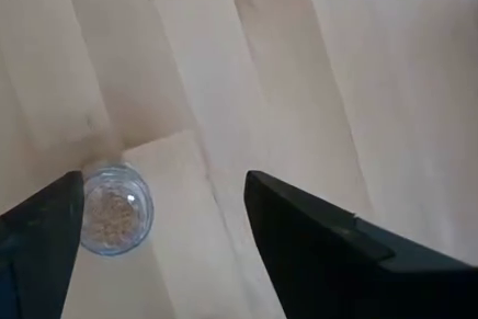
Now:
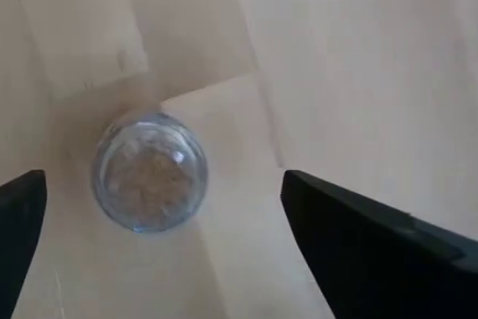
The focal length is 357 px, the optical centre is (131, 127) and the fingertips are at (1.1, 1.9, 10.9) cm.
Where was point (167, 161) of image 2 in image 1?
[122, 202]
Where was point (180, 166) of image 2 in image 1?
[132, 205]
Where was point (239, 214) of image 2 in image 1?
[183, 236]
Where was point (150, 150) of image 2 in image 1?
[110, 194]
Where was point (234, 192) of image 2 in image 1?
[178, 220]
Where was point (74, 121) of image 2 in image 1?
[51, 167]
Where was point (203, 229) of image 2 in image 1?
[155, 250]
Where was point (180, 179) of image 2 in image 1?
[132, 214]
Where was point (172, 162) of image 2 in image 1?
[126, 203]
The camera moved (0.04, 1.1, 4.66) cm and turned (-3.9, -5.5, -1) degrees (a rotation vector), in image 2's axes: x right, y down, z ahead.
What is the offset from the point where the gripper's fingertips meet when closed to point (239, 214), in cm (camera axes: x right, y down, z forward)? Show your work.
Match in image 1: (183, 236)
Lens distortion: small
Without the rotation = (183, 236) rotated by (3.9, 5.5, 1) degrees = (216, 213)
Disparity in x = 216 − 239 = -23 px
Pixels from centre = 216 − 131 = 85 px
Depth = (focal length × move right − pixels from centre × move ahead) ÷ disparity = (357 × 0.04 − 85 × 4.66) ÷ (-23) = (14.28 − 396.1) ÷ (-23) = -381.82 ÷ (-23) = 16.6 cm
Right of the camera = (x − centre x) × depth ÷ focal length = (239 − 131) × 16.6 ÷ 357 = 5.0 cm
Down from the camera = (y − centre y) × depth ÷ focal length = (214 − 127) × 16.6 ÷ 357 = 4.0 cm
Offset = (right, down, depth) − fingertips = (5.0, 4.0, 16.6) − (1.1, 1.9, 10.9) = (3.9, 2.1, 5.7) cm
Would the fingertips close on that exact spot? no
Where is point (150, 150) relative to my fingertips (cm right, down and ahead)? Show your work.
Match in image 1: (110, 194)
Lens distortion: small
Without the rotation = (110, 194) rotated by (3.9, 5.5, 1) degrees = (143, 169)
Disparity in y = 169 − 150 = 19 px
Pixels from centre = 169 − 127 = 42 px
Depth = (focal length × move down − pixels from centre × move ahead) ÷ disparity = (357 × 1.1 − 42 × 4.66) ÷ 19 = (392.7 − 195.72) ÷ 19 = 196.98 ÷ 19 = 10.4 cm
Right of the camera = (x − centre x) × depth ÷ focal length = (150 − 131) × 10.4 ÷ 357 = 0.6 cm
Down from the camera = (y − centre y) × depth ÷ focal length = (150 − 127) × 10.4 ÷ 357 = 0.7 cm
Offset = (right, down, depth) − fingertips = (0.6, 0.7, 10.4) − (1.1, 1.9, 10.9) = (-0.5, -1.2, -0.5) cm
Would the fingertips close on that exact spot? maybe
